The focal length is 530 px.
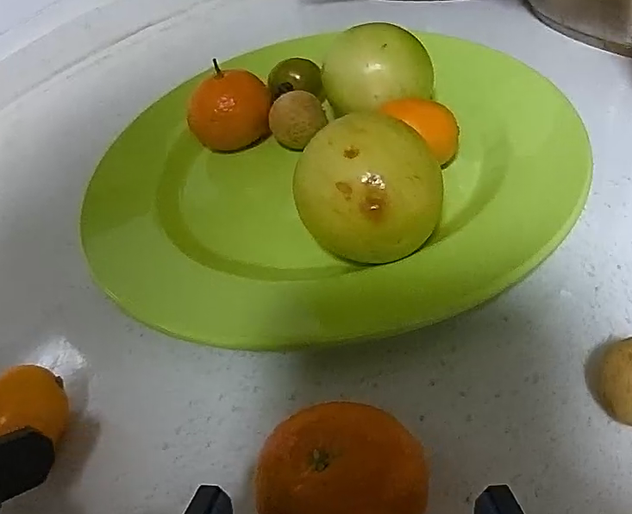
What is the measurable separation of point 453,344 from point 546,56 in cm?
22.4

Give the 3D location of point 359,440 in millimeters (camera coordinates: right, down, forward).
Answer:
(9, 40, 111)

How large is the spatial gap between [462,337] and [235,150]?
0.15 meters

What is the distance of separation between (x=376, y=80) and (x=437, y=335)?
112mm

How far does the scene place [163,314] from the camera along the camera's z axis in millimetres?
170

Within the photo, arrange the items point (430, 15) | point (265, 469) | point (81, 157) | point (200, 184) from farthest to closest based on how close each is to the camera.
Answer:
1. point (430, 15)
2. point (81, 157)
3. point (200, 184)
4. point (265, 469)

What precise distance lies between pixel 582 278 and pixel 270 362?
0.11 meters

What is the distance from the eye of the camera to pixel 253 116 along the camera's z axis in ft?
0.78

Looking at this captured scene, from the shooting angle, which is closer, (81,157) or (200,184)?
(200,184)

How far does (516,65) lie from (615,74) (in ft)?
0.28

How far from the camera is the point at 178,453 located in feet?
0.50

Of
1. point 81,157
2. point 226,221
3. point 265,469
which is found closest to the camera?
point 265,469

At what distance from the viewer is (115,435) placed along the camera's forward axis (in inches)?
6.37

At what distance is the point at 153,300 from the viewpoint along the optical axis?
0.18 m

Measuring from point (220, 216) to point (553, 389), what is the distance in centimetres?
14.6

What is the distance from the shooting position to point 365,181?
152 millimetres

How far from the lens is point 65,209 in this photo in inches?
10.42

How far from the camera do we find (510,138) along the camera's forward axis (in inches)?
8.40

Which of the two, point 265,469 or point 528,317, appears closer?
point 265,469

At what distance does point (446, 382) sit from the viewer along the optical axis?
0.15 metres

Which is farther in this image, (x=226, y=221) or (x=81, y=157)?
(x=81, y=157)

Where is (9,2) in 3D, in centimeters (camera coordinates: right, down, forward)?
(-27.4, -24.1, 38.1)

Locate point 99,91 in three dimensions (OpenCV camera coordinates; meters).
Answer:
(-0.163, -0.130, 0.369)
